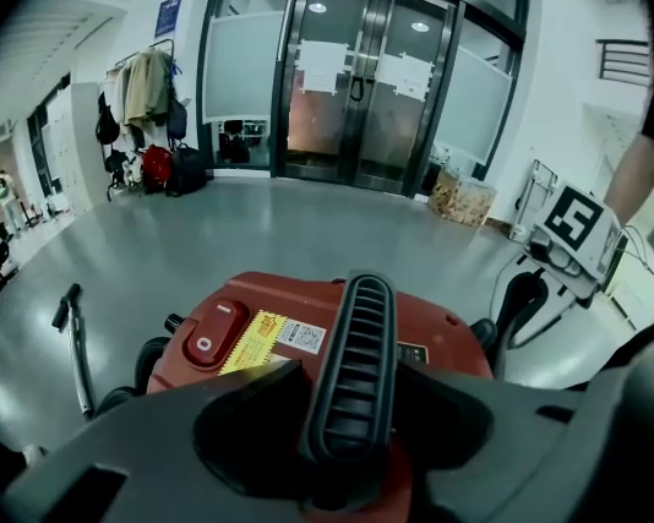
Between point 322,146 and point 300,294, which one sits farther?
point 322,146

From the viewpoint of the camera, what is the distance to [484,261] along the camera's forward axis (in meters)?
1.166

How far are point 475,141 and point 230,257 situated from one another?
267.7 centimetres

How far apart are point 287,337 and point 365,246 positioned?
1.002m

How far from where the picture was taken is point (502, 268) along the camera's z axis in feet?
3.701

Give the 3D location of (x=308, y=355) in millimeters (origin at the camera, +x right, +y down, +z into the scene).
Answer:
(-15, 68, 125)

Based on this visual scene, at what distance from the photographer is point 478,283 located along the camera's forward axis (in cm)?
92.7

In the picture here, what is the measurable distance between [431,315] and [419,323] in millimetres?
15

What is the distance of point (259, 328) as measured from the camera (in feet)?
0.421

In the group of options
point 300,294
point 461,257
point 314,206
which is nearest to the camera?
point 300,294

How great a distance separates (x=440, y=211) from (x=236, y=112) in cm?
248.6

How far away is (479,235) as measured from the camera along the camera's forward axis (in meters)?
1.552

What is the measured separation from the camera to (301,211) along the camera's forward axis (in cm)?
137.4

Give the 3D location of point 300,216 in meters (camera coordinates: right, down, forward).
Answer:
(-0.191, -0.326, 1.309)

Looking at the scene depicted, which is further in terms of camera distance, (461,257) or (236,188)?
(236,188)

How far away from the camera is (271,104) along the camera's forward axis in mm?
1563

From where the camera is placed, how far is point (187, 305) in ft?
1.994

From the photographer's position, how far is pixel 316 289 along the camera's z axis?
16.2cm

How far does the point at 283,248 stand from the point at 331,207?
71.0 centimetres

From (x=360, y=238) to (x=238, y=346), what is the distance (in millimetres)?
1095

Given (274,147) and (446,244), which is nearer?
(446,244)

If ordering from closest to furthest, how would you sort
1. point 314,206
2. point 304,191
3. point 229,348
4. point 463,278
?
1. point 229,348
2. point 463,278
3. point 314,206
4. point 304,191

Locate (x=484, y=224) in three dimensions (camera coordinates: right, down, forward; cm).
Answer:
(198.4, -48.8, 186.1)
